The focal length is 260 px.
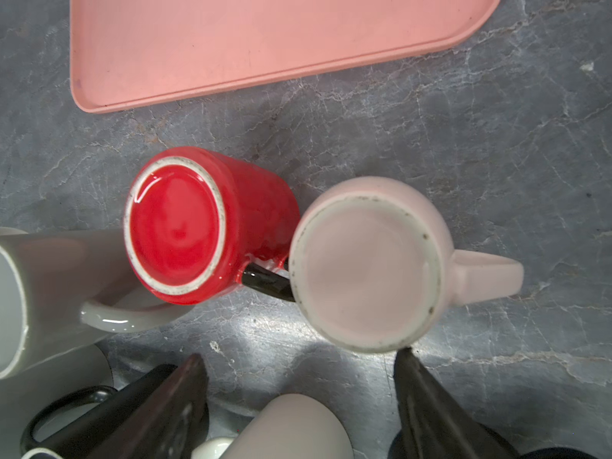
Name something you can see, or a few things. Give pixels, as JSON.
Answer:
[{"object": "pink mug", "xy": [364, 264]}]

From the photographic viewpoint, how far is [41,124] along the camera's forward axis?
29.7 cm

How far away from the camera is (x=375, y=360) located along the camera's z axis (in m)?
0.193

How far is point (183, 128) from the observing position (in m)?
0.236

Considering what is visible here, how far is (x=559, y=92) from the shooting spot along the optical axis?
0.155 metres

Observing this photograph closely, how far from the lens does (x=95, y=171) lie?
0.272 meters

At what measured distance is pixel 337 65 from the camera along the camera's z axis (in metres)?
0.184

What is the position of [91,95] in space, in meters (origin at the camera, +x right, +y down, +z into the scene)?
(-0.229, -0.133, 0.264)

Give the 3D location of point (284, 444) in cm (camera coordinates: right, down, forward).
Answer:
(-1.4, 12.2, 16.1)

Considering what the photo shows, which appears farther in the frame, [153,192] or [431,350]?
[431,350]

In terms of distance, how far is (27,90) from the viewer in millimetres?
303

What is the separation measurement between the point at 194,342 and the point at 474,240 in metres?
0.240

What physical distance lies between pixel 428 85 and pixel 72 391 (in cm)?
38.7

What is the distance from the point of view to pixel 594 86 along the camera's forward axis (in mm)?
150

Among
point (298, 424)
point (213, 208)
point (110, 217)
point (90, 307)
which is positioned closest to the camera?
point (213, 208)

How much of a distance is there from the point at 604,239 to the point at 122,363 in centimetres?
40.0

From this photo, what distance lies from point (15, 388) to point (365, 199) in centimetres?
32.6

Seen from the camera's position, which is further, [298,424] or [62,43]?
[62,43]
